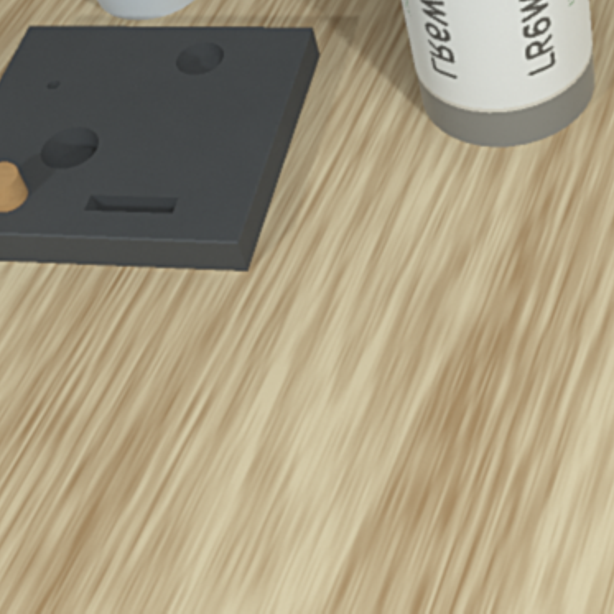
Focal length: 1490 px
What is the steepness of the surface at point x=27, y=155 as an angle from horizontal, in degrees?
about 0°
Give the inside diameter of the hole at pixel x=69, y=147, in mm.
about 19mm
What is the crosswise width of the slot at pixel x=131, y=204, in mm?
about 6mm
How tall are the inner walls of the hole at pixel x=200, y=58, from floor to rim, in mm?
about 6mm
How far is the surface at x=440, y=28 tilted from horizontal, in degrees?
about 90°
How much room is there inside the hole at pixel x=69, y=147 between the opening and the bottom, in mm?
about 9mm
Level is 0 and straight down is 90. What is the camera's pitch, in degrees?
about 48°
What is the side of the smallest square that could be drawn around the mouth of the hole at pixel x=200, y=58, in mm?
about 16mm
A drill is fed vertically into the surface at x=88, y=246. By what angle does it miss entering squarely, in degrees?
about 89°
